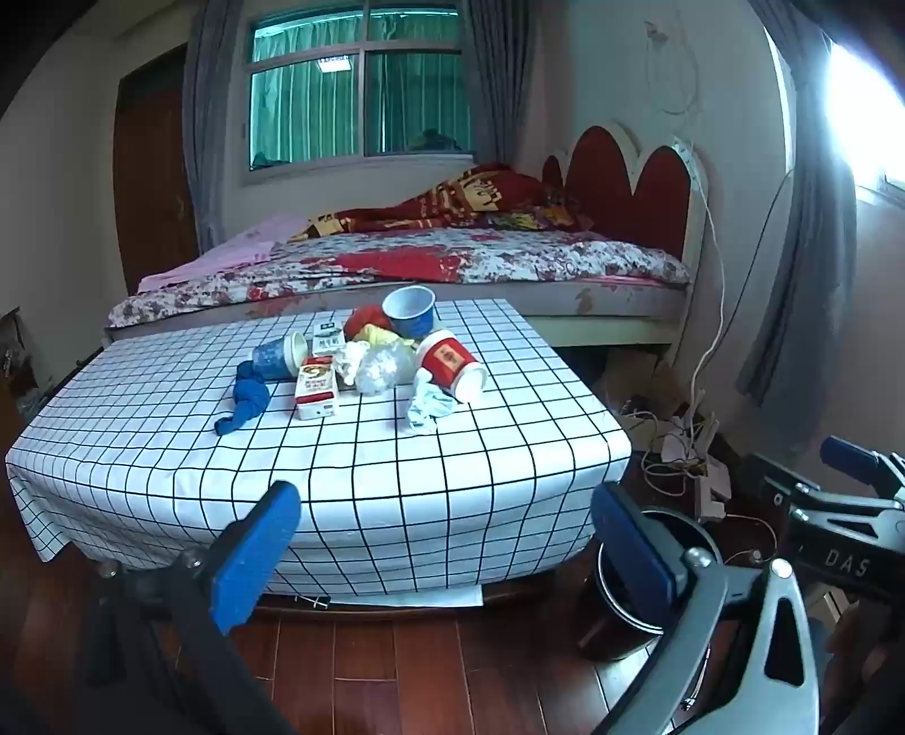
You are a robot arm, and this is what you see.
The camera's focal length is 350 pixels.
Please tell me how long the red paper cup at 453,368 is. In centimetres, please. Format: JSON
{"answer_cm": 10.0}
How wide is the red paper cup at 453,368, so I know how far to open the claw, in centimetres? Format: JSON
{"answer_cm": 5.7}
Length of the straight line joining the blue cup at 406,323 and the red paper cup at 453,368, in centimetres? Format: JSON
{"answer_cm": 14.5}
